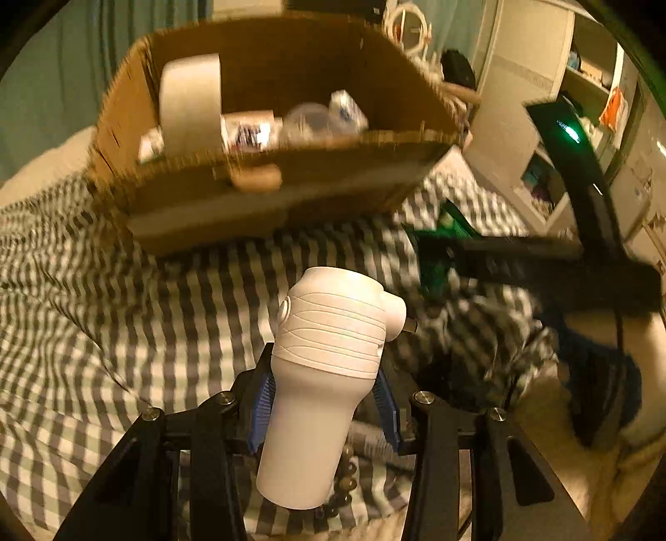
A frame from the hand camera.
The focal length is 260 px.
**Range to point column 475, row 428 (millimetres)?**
63 millimetres

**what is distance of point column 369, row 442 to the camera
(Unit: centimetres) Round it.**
14 centimetres

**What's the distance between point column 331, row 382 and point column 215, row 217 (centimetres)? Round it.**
13 centimetres

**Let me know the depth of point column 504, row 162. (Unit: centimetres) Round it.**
154 centimetres

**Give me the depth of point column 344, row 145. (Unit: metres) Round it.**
0.12 metres

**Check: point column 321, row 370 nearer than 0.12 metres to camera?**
yes

